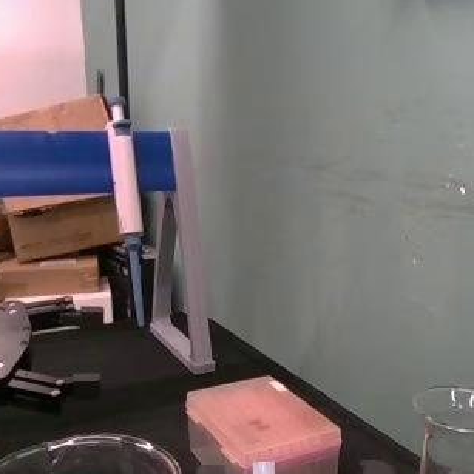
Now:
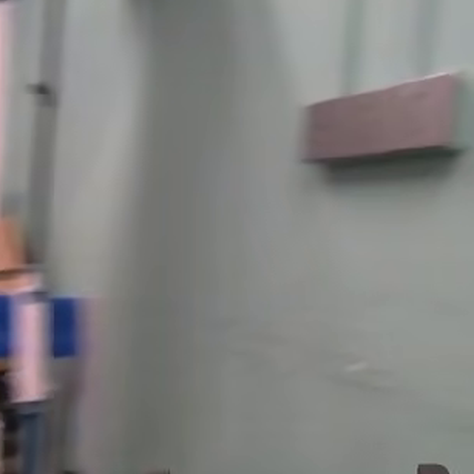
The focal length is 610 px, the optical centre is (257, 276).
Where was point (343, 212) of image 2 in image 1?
[445, 19]
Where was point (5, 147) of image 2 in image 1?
[92, 23]
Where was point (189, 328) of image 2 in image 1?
[286, 176]
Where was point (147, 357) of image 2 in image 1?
[248, 212]
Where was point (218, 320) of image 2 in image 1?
[315, 163]
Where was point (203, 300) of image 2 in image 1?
[298, 145]
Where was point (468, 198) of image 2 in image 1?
out of view
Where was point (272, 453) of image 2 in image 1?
[378, 291]
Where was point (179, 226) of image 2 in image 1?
[269, 70]
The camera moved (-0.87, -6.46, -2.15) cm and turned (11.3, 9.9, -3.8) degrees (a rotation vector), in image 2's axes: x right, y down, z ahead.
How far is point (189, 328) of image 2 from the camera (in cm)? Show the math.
In image 1: (286, 176)
Lens distortion: small
With the camera's turn undone = (286, 176) rotated by (-11.3, -9.9, 3.8) degrees = (183, 296)
Parallax in y = 296 - 328 = -32 px
Pixels from centre = 296 - 276 = 20 px
Depth = (focal length × move down - pixels from centre × move ahead) / parallax = (610 × (-6.46) - 20 × (-2.15)) / (-32) = (-3940.6 - (-43)) / (-32) = -3897.6 / (-32) = 121.8 cm
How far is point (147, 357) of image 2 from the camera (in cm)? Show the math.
In image 1: (248, 212)
Lens distortion: small
With the camera's turn undone = (248, 212) rotated by (-11.3, -9.9, 3.8) degrees = (141, 329)
Parallax in y = 329 - 357 = -28 px
Pixels from centre = 329 - 276 = 53 px
Depth = (focal length × move down - pixels from centre × move ahead) / parallax = (610 × (-6.46) - 53 × (-2.15)) / (-28) = (-3940.6 - (-113.95)) / (-28) = -3826.65 / (-28) = 136.7 cm
